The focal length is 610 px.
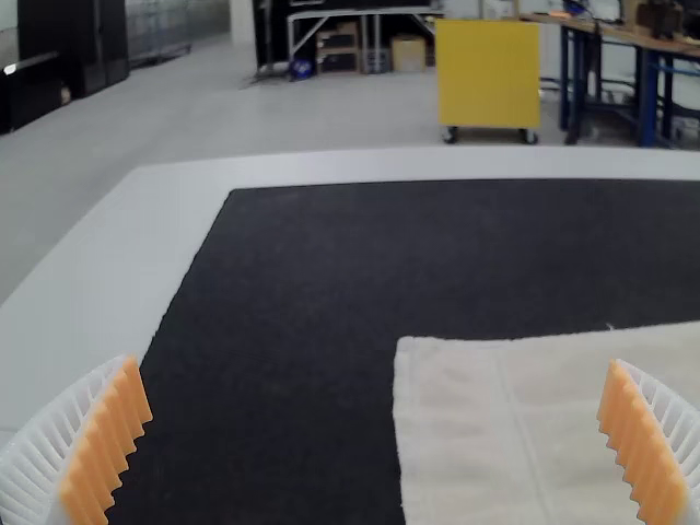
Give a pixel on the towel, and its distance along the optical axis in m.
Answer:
(548, 428), 0.398 m

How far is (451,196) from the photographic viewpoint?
818mm

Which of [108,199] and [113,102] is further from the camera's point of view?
[113,102]

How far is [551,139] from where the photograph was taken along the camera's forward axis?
407.0 cm

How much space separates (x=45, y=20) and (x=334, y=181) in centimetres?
618.3

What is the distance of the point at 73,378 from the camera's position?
0.46 m

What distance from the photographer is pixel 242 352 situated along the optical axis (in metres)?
0.50

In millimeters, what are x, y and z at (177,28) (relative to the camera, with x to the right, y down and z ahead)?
(-2793, -3422, 7386)

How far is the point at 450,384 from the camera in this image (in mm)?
450

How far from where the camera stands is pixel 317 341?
1.673ft

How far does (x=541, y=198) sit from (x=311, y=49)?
255.58 inches

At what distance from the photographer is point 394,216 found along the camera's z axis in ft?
2.49

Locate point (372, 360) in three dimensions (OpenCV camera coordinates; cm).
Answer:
(-0.4, 7.0, 48.4)

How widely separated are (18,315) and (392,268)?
16.81 inches

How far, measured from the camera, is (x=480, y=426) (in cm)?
40.6

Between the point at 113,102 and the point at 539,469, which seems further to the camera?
the point at 113,102

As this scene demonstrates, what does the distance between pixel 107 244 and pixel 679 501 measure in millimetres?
766
